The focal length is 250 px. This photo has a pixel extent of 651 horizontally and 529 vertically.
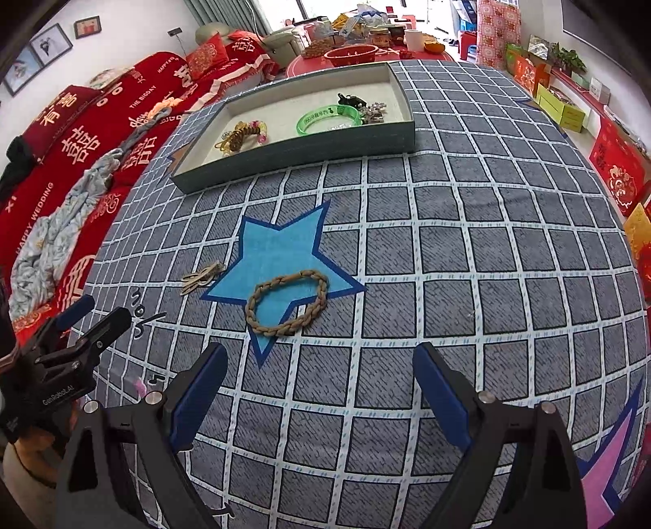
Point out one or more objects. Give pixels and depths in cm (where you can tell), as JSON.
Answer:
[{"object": "beige hair clip", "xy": [202, 277], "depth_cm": 20.9}, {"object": "beaded bracelet", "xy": [261, 130]}, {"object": "green bangle", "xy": [328, 118]}, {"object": "braided tan bracelet", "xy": [287, 301]}, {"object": "shallow grey-green box", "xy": [301, 155], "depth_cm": 22.5}]

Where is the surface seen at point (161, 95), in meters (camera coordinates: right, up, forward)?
(-1.176, 1.362, 1.210)

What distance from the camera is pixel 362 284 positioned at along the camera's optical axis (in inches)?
6.49

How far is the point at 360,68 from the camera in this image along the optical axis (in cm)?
27.7

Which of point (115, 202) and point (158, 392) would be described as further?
point (115, 202)

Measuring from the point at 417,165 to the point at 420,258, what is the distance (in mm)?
97

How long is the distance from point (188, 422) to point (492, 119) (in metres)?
0.375

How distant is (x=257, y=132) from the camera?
10.96 inches

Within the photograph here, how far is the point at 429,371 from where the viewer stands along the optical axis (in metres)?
0.092

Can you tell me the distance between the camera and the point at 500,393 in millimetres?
108

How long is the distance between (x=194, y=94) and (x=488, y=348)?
1725 millimetres

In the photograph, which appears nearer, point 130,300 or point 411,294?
point 411,294

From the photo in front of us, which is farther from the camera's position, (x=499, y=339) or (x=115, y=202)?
(x=115, y=202)

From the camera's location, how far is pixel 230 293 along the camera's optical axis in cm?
19.4

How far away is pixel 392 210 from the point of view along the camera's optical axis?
0.181m

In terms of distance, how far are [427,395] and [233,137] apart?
1.067 ft

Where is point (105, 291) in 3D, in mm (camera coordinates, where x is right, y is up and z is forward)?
(-315, -20, 271)

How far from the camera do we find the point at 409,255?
0.539 feet
